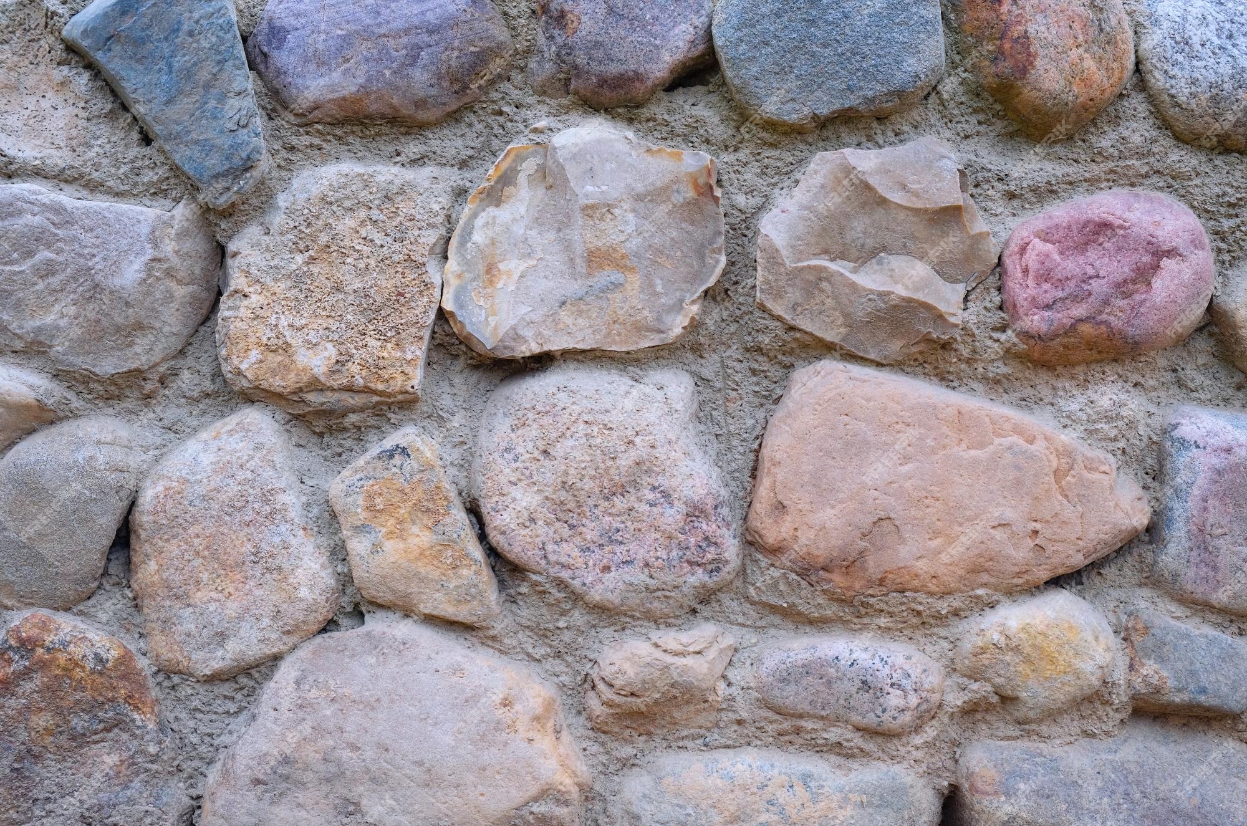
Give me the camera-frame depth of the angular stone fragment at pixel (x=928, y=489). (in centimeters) approx. 86.5 centimeters
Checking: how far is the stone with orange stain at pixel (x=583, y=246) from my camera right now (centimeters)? approx. 86.4 centimeters
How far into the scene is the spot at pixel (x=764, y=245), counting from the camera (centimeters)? approx. 86.8 centimeters
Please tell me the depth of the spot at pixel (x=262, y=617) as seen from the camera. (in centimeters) approx. 86.6 centimeters
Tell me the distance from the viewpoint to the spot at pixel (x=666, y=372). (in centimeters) approx. 89.0 centimeters
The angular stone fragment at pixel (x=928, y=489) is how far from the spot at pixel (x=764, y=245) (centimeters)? approx. 18.4 centimeters
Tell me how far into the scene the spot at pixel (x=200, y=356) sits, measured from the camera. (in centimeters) approx. 89.5 centimeters
